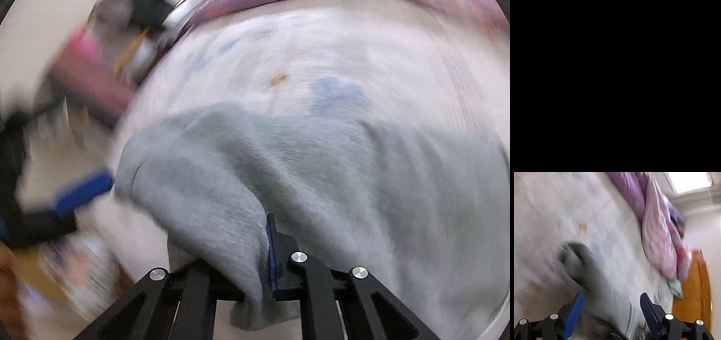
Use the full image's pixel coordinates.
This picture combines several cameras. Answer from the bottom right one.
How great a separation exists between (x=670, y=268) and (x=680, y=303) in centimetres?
70.6

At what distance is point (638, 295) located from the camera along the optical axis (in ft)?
2.04

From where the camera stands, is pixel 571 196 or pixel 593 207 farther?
pixel 593 207

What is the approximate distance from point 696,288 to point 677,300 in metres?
0.35

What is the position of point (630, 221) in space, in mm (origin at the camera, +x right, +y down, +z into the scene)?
(88, -231, 716)

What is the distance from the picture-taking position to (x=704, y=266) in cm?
146.4

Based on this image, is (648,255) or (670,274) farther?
(670,274)

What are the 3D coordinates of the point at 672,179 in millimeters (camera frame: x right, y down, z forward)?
(1551, -2156, 2305)

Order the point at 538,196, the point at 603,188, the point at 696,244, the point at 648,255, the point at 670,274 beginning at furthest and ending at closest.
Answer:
the point at 696,244
the point at 670,274
the point at 648,255
the point at 603,188
the point at 538,196

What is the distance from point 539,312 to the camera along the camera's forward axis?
0.21m

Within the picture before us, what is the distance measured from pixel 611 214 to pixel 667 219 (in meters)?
0.76

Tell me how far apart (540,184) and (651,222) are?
744 mm

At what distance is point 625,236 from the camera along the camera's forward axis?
2.016 ft

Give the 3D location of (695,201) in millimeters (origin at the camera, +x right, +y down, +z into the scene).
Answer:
(2172, -1583, 2304)

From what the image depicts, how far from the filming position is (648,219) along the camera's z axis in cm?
78.8

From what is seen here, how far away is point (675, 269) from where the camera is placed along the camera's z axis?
1.01 metres

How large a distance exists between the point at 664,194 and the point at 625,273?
9.783ft

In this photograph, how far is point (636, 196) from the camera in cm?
72.5

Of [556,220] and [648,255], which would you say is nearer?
[556,220]

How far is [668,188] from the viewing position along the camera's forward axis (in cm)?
241.3

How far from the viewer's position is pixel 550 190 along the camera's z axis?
28.7 cm

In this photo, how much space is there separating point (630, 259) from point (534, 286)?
0.49 metres

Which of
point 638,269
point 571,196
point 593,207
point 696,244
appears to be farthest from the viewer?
point 696,244
